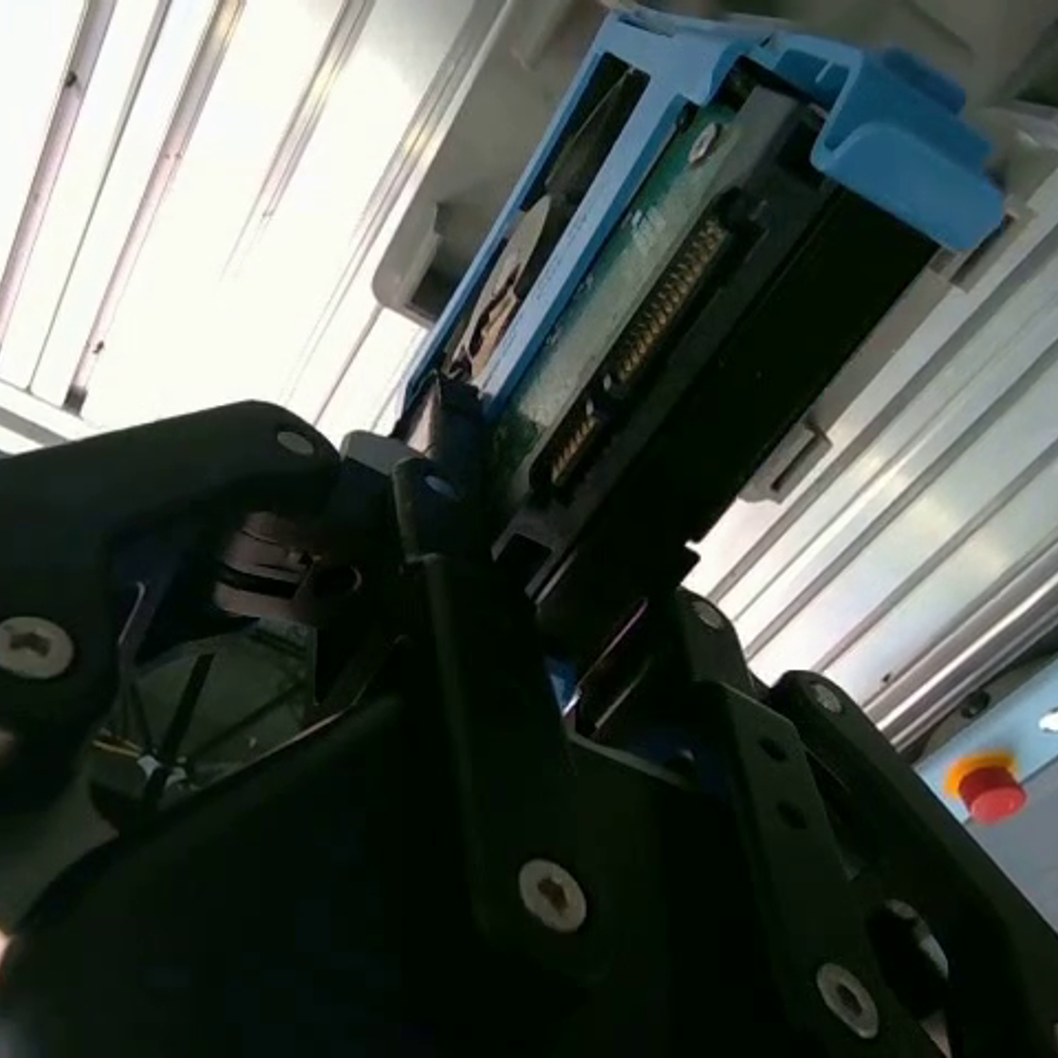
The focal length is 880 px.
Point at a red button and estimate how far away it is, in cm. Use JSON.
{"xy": [992, 794], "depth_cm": 44.3}
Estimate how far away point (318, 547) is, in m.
0.109
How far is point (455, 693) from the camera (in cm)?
8.0
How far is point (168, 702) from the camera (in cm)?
140.3
